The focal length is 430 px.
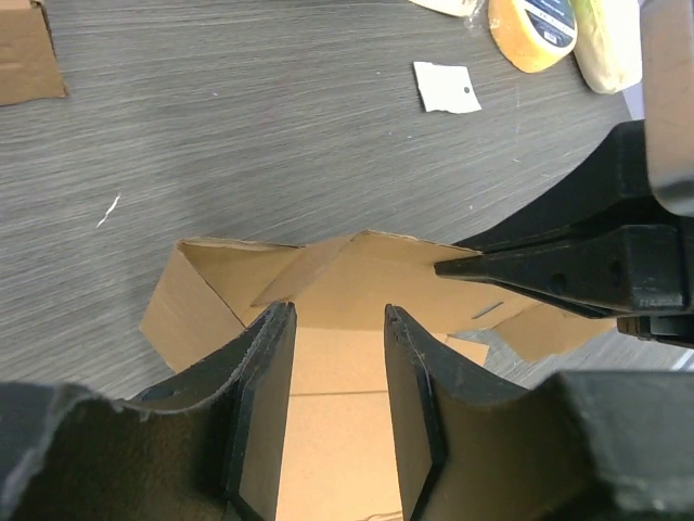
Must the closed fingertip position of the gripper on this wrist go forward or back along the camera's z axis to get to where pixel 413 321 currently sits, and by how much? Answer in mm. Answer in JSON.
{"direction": "back", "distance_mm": 25}

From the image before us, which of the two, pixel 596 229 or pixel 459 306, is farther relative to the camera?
pixel 459 306

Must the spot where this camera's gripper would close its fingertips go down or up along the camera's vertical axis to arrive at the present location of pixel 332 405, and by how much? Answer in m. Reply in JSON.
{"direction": "down", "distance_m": 0.084}

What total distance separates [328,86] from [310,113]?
1.29 inches

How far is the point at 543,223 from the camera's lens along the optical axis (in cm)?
15.4

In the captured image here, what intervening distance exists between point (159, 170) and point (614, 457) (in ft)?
0.971

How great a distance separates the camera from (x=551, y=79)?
0.515 meters

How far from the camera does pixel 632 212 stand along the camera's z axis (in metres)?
0.120

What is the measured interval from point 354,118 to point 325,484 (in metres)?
0.286

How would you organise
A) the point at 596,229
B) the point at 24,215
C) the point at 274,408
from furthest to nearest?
1. the point at 24,215
2. the point at 596,229
3. the point at 274,408

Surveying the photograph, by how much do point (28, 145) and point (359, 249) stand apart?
213mm

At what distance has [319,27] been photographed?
36.0cm

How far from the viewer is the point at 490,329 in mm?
397

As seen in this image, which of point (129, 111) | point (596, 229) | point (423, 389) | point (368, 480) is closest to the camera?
point (423, 389)

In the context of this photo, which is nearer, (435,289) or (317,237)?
(435,289)

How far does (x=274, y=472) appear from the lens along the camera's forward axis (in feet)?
0.353

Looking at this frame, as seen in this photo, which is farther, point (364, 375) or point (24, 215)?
point (364, 375)

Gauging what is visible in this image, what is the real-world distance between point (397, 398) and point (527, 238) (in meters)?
0.087

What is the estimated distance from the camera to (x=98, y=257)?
254 millimetres

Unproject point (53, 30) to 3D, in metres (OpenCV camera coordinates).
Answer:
(-0.183, -0.144, 0.262)

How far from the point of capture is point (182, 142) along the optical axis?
289mm

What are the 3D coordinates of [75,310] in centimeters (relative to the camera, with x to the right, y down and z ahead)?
(-15.7, 2.8, 24.4)

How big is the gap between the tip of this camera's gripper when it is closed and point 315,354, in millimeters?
162

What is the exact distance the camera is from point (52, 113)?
0.834ft

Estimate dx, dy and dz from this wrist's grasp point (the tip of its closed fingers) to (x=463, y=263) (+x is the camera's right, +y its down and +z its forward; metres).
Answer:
(0.057, -0.018, 0.047)

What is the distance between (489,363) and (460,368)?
330mm

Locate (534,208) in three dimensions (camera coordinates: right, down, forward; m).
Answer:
(0.070, -0.020, 0.160)
